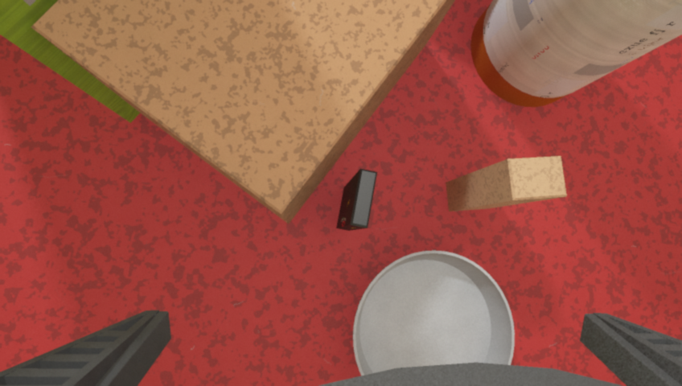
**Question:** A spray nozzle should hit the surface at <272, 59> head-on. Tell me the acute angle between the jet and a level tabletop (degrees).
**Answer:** 90

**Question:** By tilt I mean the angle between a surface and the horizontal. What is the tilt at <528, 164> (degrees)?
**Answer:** 0

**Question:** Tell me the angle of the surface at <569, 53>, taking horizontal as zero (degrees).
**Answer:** 90

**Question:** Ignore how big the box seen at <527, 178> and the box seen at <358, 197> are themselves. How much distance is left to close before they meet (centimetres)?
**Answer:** 5.0

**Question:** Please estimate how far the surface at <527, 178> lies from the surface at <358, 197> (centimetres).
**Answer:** 6.5

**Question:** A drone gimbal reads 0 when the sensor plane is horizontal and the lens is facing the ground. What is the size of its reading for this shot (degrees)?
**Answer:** 9

